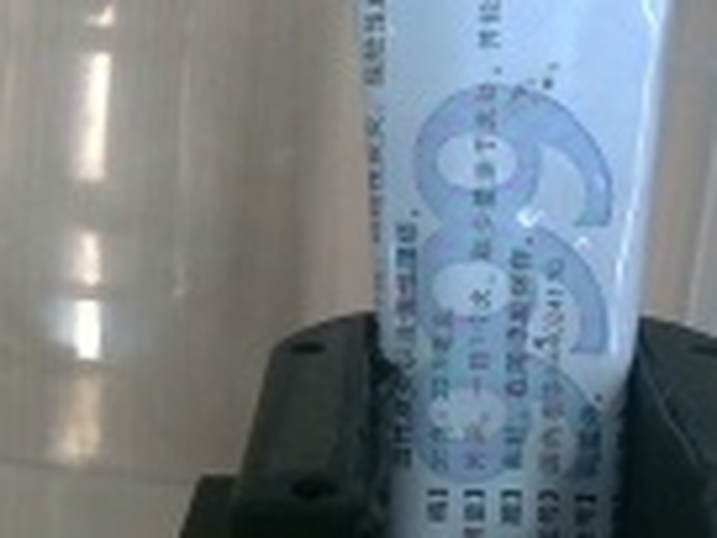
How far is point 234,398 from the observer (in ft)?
0.83

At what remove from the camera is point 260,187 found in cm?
24.6

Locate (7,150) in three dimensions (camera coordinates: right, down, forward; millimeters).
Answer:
(-76, -25, 253)

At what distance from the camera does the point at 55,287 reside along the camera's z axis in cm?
25.5

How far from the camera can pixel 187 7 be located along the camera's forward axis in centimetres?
24.4

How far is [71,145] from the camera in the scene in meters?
0.25

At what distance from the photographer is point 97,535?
26.1cm

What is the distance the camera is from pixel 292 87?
0.795 ft

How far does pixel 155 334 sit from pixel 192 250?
0.068 ft

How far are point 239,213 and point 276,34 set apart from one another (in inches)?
1.49

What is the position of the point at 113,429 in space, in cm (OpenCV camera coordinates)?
(-5.5, 3.7, 25.7)

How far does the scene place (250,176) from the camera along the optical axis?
246mm

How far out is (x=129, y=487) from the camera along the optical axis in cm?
25.8

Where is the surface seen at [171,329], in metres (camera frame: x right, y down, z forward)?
(-0.041, 0.014, 0.252)
